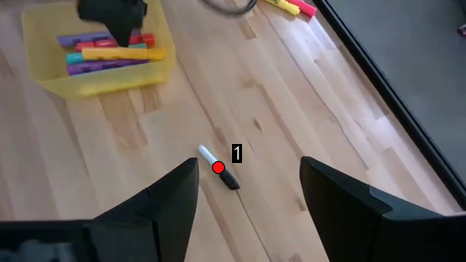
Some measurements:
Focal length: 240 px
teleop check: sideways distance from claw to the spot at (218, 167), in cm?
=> 3.1cm left
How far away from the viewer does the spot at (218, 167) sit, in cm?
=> 34.9cm
